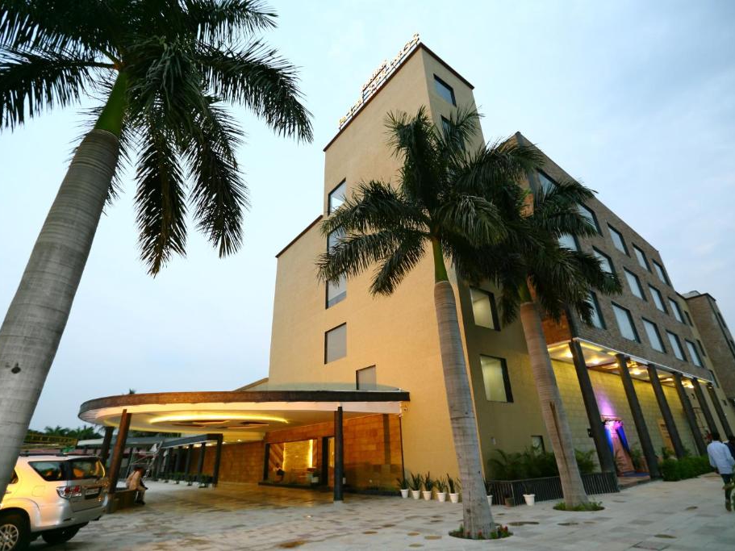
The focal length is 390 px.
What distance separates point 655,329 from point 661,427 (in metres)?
6.58

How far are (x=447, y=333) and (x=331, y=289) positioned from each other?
47.0 ft

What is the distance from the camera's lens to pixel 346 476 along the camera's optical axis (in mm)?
18692

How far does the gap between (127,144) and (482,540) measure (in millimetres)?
11133

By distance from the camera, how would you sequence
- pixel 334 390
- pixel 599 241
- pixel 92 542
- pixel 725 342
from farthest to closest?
pixel 725 342 → pixel 599 241 → pixel 334 390 → pixel 92 542

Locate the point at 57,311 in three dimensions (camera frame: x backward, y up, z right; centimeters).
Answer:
(-496, -45, -382)

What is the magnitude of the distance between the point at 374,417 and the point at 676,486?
12091 mm

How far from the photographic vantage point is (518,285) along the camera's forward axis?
1258 centimetres

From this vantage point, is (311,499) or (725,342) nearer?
(311,499)

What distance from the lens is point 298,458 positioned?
22154 millimetres

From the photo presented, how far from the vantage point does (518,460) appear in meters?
13.4

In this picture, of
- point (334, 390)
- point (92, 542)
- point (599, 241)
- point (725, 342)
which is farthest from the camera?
point (725, 342)

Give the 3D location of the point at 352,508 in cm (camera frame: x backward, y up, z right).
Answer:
(-1260, -751, -47)

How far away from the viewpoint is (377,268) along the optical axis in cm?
1905

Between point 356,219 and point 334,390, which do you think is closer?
point 356,219

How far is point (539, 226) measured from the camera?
1257cm

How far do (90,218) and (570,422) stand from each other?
19993 millimetres

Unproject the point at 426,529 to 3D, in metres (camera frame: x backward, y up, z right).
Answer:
(-8.80, -5.75, 1.35)

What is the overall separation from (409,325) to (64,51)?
13956mm

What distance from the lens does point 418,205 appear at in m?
10.4

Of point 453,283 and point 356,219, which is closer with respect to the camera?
point 356,219

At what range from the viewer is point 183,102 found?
18.6 ft

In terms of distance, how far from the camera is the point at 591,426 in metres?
15.4
